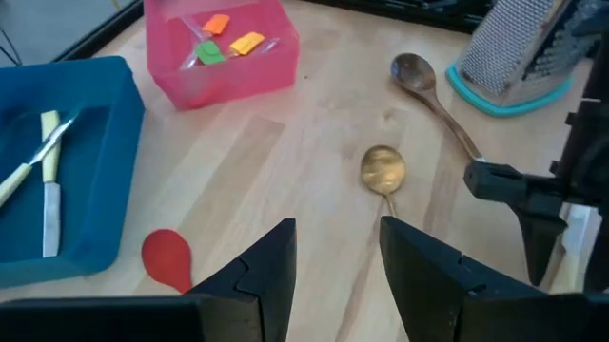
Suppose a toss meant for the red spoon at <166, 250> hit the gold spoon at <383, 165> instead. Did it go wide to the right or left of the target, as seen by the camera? right
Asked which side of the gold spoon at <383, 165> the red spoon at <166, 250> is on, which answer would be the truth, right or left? left
